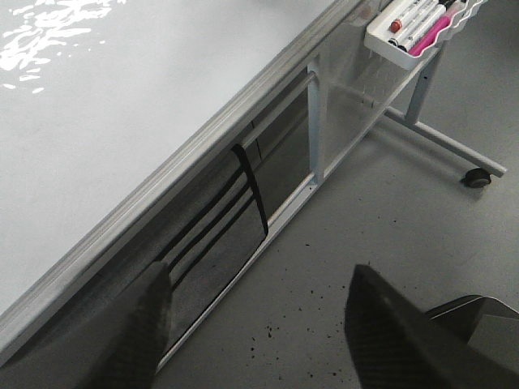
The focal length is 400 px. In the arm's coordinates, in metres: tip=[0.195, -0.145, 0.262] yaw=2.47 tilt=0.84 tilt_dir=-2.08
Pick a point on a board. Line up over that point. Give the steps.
Board: pixel (105, 105)
Going straight down, the gripper lands at: (318, 373)
Offset right in the picture ≈ -0.128 m
Offset up in the picture ≈ 0.151 m
Picture right, in the arm's axes = (cos(yaw), sin(yaw)) = (cos(2.47), sin(2.47)) = (-0.783, 0.622)
Picture up, in the arm's axes = (-sin(yaw), cos(yaw)) = (-0.622, -0.783)
Move = offset right * picture right + offset up * picture up = -0.128 * (-0.783, 0.622) + 0.151 * (-0.622, -0.783) = (0.006, -0.198) m
Target = tip + move = (0.195, -0.145) + (0.006, -0.198) = (0.201, -0.343) m
Distance to move = sqrt(0.006^2 + (-0.198)^2) = 0.198 m
Lined up before the move (within 0.02 m)? 0.198 >= 0.02, so no
